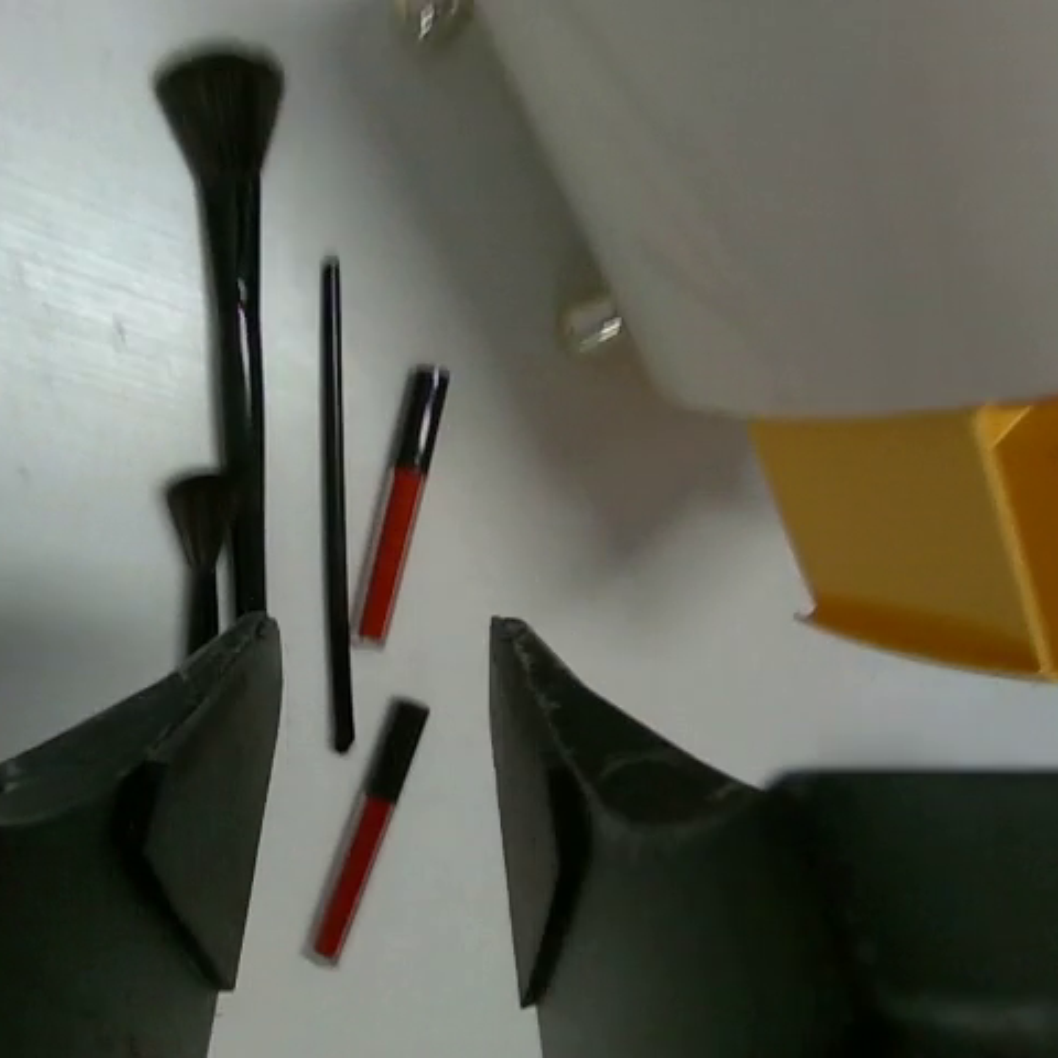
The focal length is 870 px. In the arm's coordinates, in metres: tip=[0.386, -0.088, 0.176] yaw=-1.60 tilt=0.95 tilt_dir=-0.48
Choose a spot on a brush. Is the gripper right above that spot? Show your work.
Brush: at (247, 331)
Where the gripper would land: (153, 562)
Error right in the picture ≈ 0.027 m
Error up in the picture ≈ 0.075 m
Picture right, in the arm's axes = (cos(yaw), sin(yaw)) = (cos(-1.60), sin(-1.60)) = (-0.029, -1.000)
Picture up, in the arm's axes = (-sin(yaw), cos(yaw)) = (1.000, -0.029)
Move = error right × picture right + error up × picture up = 0.027 × (-0.029, -1.000) + 0.075 × (1.000, -0.029) = (0.074, -0.029) m
Target = tip + move = (0.386, -0.088) + (0.074, -0.029) = (0.460, -0.117) m
Distance to move = √(0.074² + (-0.029)²) = 0.079 m
Lined up (within 0.02 m)? 0.079 ≥ 0.02, so no
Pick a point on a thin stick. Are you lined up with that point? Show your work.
Thin stick: at (333, 508)
Where the gripper would land: (153, 562)
Error right in the picture ≈ 0.062 m
Error up in the picture ≈ 0.017 m
Picture right, in the arm's axes = (cos(yaw), sin(yaw)) = (cos(-1.60), sin(-1.60)) = (-0.029, -1.000)
Picture up, in the arm's axes = (-sin(yaw), cos(yaw)) = (1.000, -0.029)
Move = error right × picture right + error up × picture up = 0.062 × (-0.029, -1.000) + 0.017 × (1.000, -0.029) = (0.015, -0.062) m
Target = tip + move = (0.386, -0.088) + (0.015, -0.062) = (0.401, -0.150) m
Distance to move = √(0.015² + (-0.062)²) = 0.064 m
Lined up (within 0.02 m)? 0.064 ≥ 0.02, so no
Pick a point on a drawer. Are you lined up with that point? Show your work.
Drawer: at (959, 530)
Where the gripper would land: (153, 562)
Error right in the picture ≈ 0.160 m
Error up in the picture ≈ 0.014 m
Picture right, in the arm's axes = (cos(yaw), sin(yaw)) = (cos(-1.60), sin(-1.60)) = (-0.029, -1.000)
Picture up, in the arm's axes = (-sin(yaw), cos(yaw)) = (1.000, -0.029)
Move = error right × picture right + error up × picture up = 0.160 × (-0.029, -1.000) + 0.014 × (1.000, -0.029) = (0.009, -0.160) m
Target = tip + move = (0.386, -0.088) + (0.009, -0.160) = (0.395, -0.248) m
Distance to move = √(0.009² + (-0.160)²) = 0.160 m
Lined up (within 0.02 m)? 0.160 ≥ 0.02, so no
